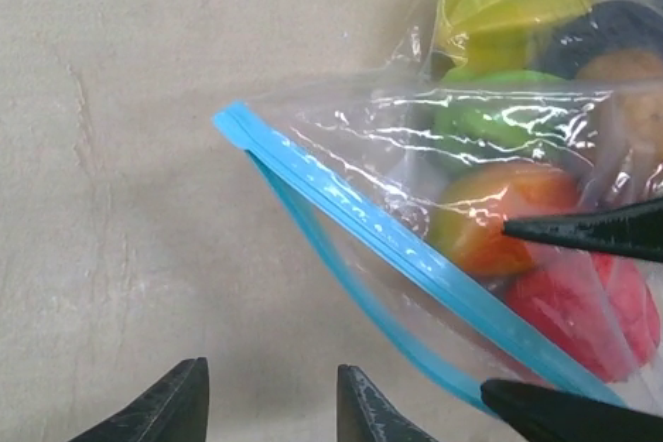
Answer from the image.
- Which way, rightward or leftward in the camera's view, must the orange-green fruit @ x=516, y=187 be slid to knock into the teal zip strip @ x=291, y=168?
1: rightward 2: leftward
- 2: leftward
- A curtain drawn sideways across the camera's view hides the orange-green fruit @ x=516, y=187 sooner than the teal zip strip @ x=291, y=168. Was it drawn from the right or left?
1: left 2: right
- 2: right
